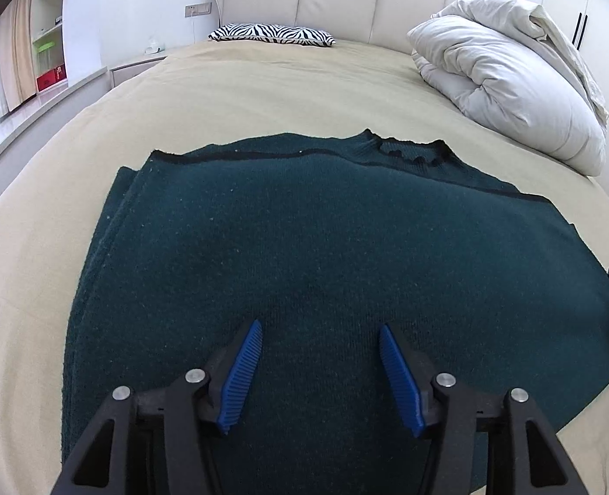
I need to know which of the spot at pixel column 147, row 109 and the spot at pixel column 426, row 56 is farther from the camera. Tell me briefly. The spot at pixel column 426, row 56 is further.
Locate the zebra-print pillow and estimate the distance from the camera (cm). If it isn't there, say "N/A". column 272, row 34, 93.9 centimetres
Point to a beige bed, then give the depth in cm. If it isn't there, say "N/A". column 233, row 87, 35.9 centimetres
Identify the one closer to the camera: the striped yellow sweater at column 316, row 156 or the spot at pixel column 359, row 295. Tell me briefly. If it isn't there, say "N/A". N/A
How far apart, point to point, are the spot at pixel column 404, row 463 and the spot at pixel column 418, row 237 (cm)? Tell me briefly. Estimated: 12.3 centimetres.
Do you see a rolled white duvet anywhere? yep
